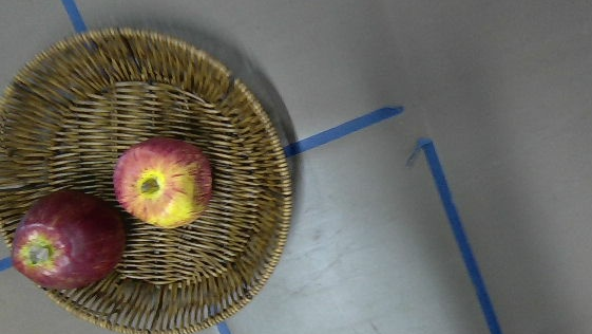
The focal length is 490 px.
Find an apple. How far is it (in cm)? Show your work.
Position in the image: (71, 237)
Edge pixels: (46, 288), (92, 195)
Apparent size = √((92 − 46)² + (288 − 195)²) = 104 px
True size ≈ 7.9 cm
Depth = focal length × true size ÷ apparent size = 490 × 7.9 ÷ 104 = 37.2 cm
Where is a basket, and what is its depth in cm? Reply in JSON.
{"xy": [109, 89], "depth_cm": 40.4}
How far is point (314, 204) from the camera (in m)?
0.429
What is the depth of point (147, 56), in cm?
38.4
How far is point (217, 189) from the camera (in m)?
0.424
